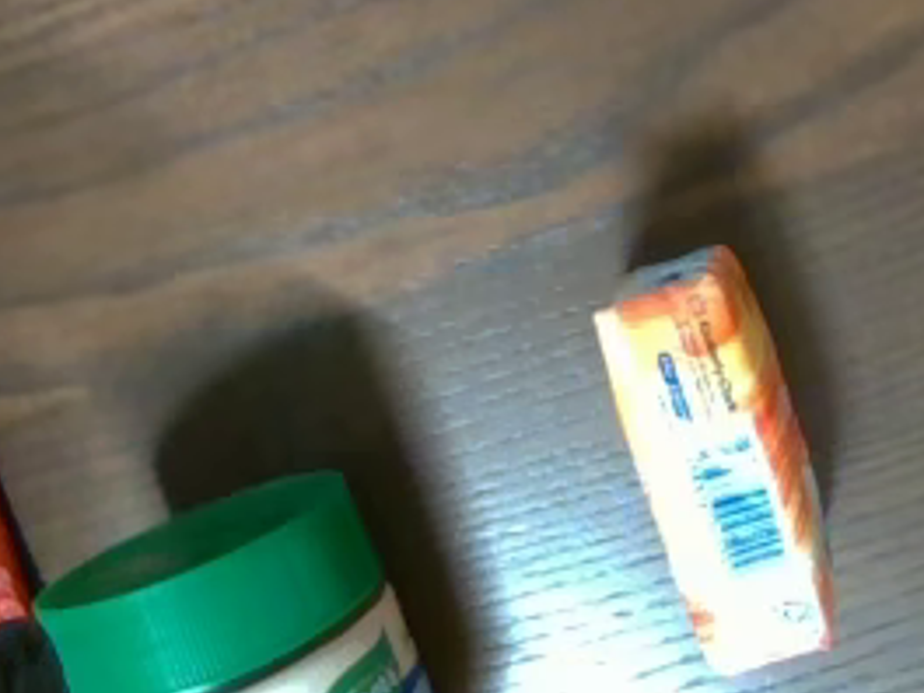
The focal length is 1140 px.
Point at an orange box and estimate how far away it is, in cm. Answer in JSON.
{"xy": [698, 379], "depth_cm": 20.6}
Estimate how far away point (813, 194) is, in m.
0.25
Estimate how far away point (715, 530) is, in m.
0.21
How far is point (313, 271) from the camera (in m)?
0.26
